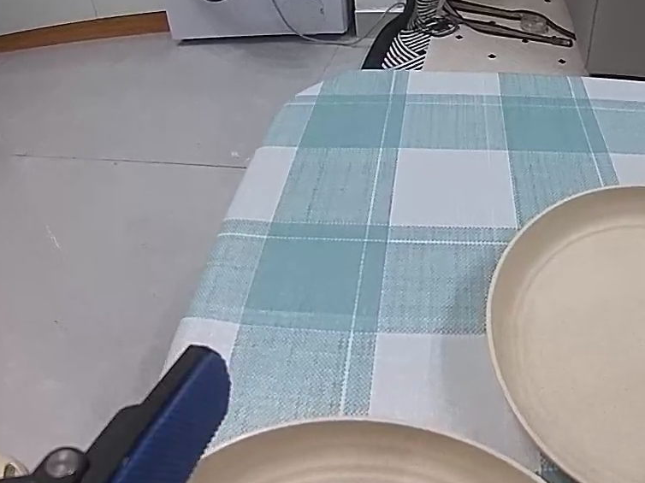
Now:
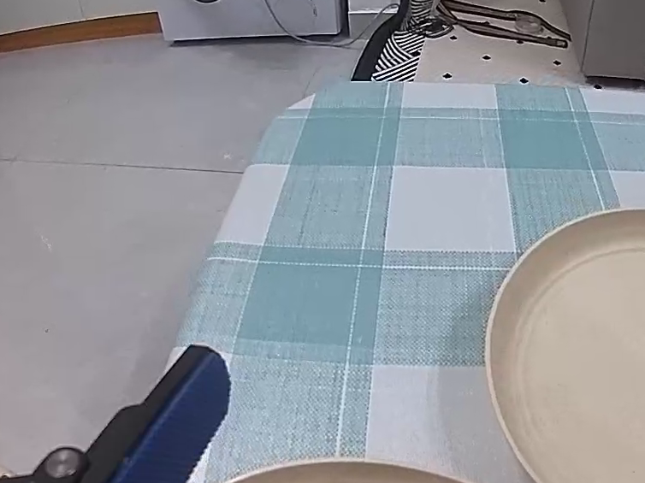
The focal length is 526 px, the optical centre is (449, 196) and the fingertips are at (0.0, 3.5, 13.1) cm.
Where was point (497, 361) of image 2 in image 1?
[498, 329]
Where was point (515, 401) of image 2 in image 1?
[516, 367]
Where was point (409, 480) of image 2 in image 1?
[410, 439]
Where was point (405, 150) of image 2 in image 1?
[410, 134]
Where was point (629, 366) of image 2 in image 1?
[628, 334]
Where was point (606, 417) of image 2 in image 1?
[606, 384]
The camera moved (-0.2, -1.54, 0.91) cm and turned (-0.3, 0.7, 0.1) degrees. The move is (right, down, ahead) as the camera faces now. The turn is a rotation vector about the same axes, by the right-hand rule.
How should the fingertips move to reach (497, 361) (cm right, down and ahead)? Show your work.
In image 1: (498, 329)
Lens distortion: too large to triangulate
Depth by eye ≈ 23.0 cm
Right of the camera ≈ 2.2 cm
Down from the camera ≈ 7.5 cm
From the fingertips = (right, down, depth) - fingertips = (2.2, 7.5, 23.0) - (0.0, 3.5, 13.1) = (2.2, 4.0, 9.9) cm
Between the fingers? no
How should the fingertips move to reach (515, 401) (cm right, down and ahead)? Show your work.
In image 1: (516, 367)
Lens distortion: too large to triangulate
Depth by eye ≈ 23.1 cm
Right of the camera ≈ 3.1 cm
Down from the camera ≈ 9.6 cm
From the fingertips = (right, down, depth) - fingertips = (3.1, 9.6, 23.1) - (0.0, 3.5, 13.1) = (3.1, 6.1, 10.0) cm
Between the fingers? no
